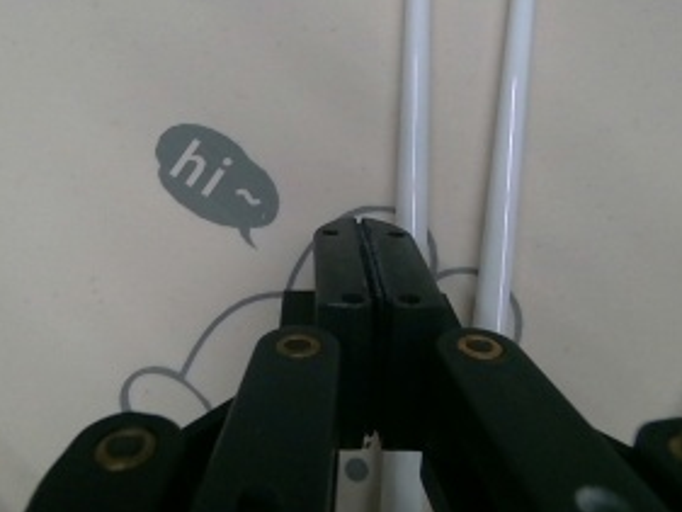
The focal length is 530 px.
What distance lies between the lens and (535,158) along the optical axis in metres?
0.122

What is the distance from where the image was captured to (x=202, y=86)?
0.398 ft

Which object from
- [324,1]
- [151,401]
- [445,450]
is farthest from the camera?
[324,1]

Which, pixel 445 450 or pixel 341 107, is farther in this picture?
pixel 341 107

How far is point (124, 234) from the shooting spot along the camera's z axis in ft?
0.371

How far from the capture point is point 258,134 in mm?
120

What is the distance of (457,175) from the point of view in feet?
0.394

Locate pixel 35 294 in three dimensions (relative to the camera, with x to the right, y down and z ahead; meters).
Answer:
(-0.065, 0.008, 0.109)

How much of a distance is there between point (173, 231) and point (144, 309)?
1.8 centimetres

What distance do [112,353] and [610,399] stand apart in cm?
10.4

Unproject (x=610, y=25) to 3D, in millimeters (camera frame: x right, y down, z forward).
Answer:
(66, -56, 131)

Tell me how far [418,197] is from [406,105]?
0.023 meters

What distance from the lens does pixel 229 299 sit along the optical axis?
111mm

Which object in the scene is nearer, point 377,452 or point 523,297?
point 377,452

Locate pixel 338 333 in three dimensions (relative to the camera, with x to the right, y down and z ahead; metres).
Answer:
(0.000, 0.012, 0.080)

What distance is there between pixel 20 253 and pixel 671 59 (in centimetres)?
15.7

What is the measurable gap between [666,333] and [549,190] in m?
0.039

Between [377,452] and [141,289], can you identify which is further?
[141,289]

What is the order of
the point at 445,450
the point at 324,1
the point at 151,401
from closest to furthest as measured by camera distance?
the point at 445,450, the point at 151,401, the point at 324,1

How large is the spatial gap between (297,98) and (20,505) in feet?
0.338

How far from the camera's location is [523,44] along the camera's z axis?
12.7cm

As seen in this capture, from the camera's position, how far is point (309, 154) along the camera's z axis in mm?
119

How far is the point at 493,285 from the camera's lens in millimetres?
114
